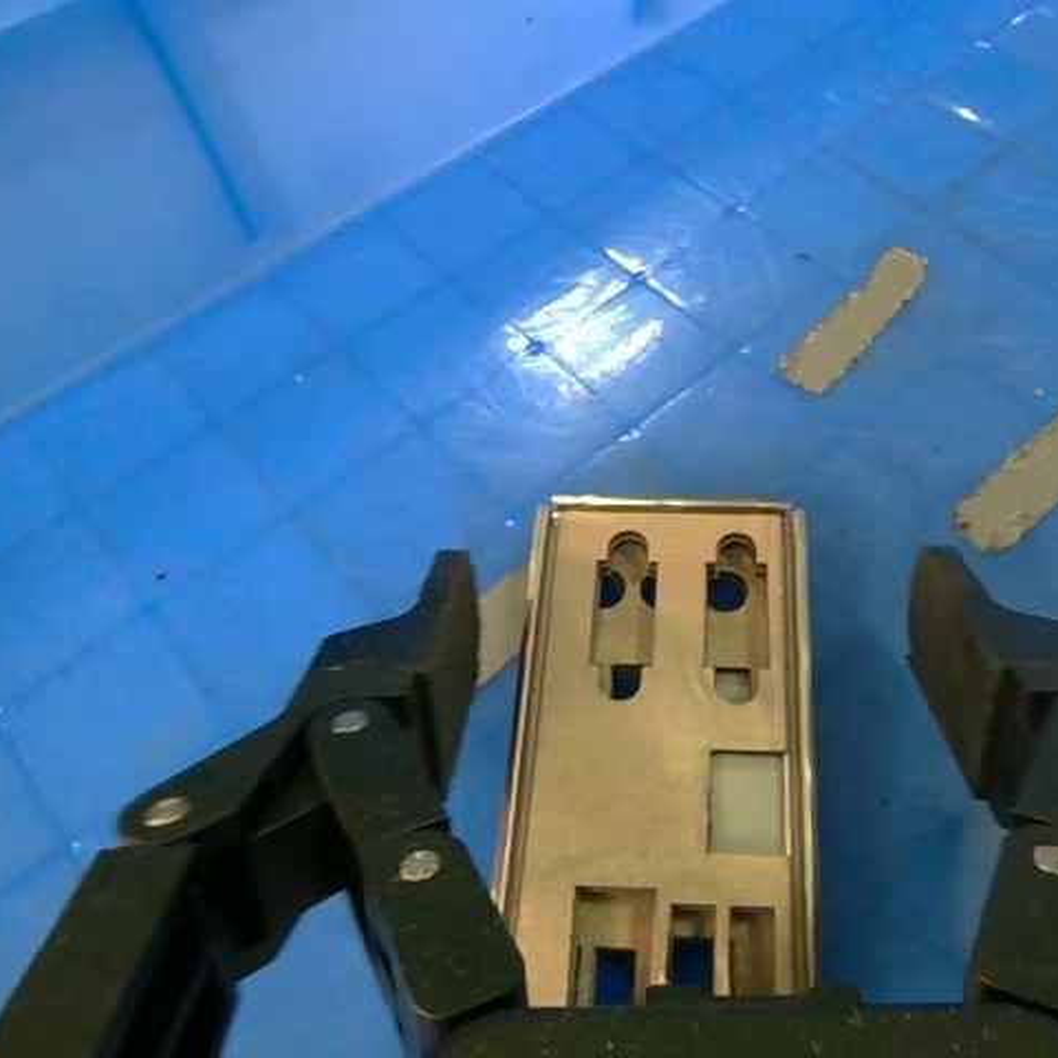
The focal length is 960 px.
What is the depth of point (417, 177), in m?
0.24
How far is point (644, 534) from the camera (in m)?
0.18
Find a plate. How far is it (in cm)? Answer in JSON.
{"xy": [664, 728], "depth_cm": 15.9}
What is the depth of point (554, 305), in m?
0.22
